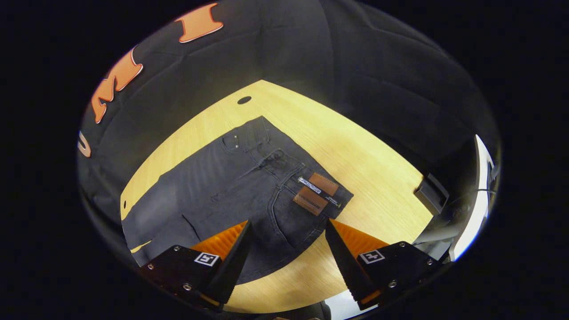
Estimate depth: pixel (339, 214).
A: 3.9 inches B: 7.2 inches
B

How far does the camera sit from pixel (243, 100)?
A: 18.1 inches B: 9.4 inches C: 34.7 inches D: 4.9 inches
A

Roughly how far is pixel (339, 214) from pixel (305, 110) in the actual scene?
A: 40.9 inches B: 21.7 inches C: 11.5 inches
C

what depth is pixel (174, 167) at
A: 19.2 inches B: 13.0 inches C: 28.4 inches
B

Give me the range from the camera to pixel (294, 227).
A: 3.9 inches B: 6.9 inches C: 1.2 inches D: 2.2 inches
B

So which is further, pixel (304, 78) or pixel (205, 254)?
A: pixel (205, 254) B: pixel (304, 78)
B

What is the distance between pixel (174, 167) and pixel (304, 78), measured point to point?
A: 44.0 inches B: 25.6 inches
B

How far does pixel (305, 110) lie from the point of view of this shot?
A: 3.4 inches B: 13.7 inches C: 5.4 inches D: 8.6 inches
B

